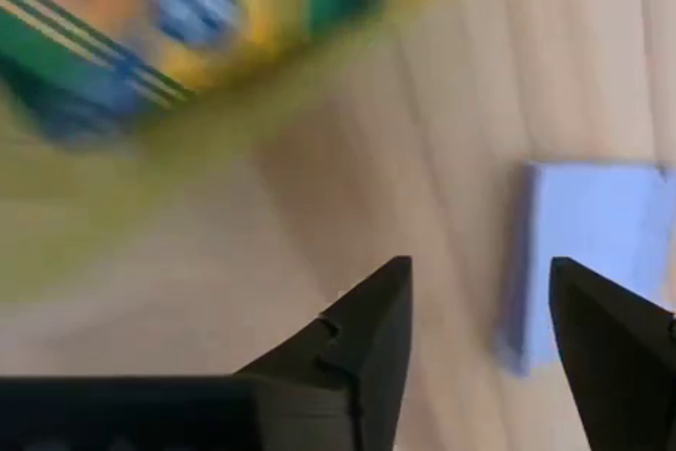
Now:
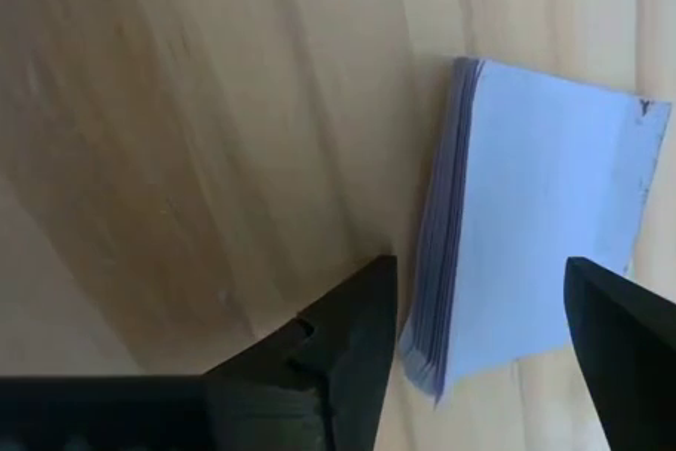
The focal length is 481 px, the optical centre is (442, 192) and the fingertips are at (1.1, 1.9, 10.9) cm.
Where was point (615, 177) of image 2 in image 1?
[644, 227]
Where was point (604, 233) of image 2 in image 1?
[639, 267]
